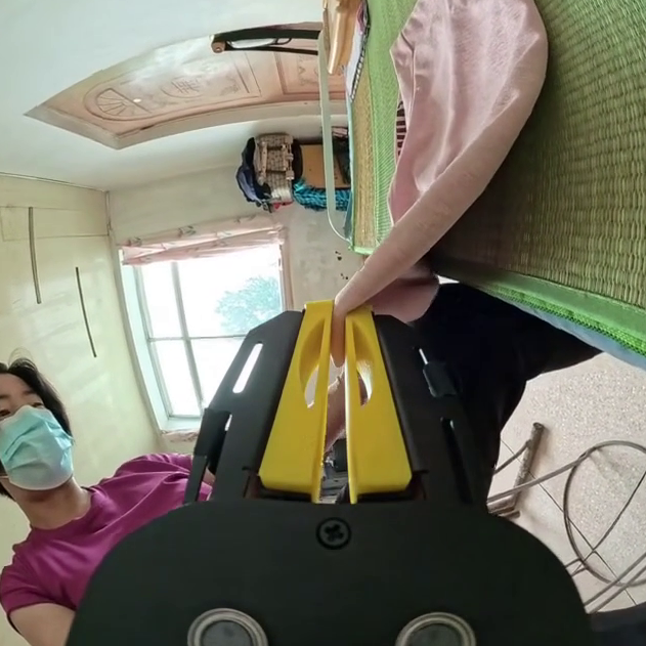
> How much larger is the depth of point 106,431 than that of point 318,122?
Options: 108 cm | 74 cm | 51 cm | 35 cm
108 cm
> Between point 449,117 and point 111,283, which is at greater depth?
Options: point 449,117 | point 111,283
point 111,283
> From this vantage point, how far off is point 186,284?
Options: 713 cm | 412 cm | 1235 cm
412 cm
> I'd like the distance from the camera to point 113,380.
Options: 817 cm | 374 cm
374 cm
